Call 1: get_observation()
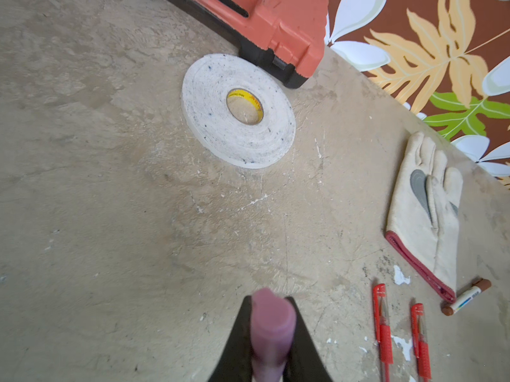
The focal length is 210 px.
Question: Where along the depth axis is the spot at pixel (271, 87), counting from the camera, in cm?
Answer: about 24.2 centimeters

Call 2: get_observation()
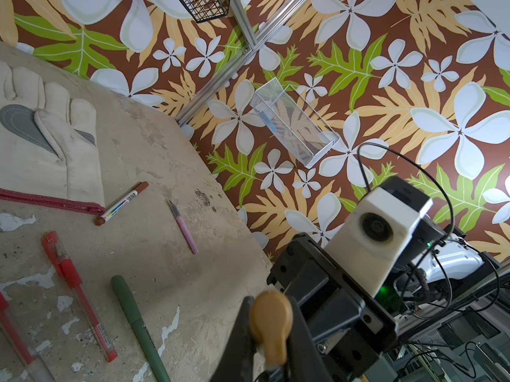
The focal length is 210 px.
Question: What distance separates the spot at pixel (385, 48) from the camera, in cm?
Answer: about 65.0 centimeters

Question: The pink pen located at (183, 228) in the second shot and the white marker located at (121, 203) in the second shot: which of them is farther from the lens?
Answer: the pink pen

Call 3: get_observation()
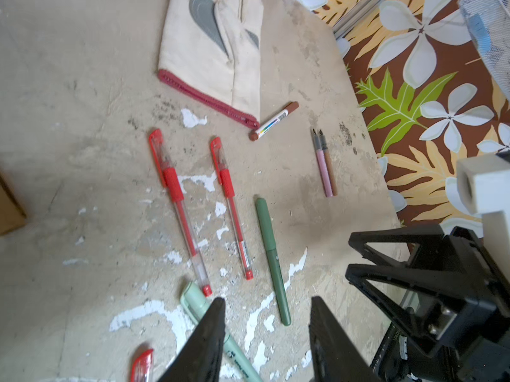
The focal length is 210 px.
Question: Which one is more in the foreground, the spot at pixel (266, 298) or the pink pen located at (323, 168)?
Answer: the spot at pixel (266, 298)

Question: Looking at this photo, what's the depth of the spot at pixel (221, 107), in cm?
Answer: about 25.9 centimeters

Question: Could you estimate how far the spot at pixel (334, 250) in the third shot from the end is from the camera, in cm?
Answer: about 21.7 centimeters

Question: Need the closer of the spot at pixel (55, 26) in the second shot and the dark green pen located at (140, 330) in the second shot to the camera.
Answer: the dark green pen located at (140, 330) in the second shot

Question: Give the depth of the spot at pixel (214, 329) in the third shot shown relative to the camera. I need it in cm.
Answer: about 7.5 centimeters

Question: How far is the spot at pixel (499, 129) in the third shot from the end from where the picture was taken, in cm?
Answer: about 43.8 centimeters

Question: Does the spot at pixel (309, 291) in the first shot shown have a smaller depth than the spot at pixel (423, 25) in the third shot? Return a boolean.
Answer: true

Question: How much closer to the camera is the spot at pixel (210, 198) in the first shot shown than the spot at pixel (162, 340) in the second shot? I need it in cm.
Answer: 10.6 centimeters

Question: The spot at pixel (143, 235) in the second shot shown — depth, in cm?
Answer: about 36.5 centimeters

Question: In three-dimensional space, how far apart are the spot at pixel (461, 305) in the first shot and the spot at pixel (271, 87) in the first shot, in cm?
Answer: about 34.9 centimeters

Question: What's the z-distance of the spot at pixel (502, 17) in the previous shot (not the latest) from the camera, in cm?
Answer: about 55.5 centimeters

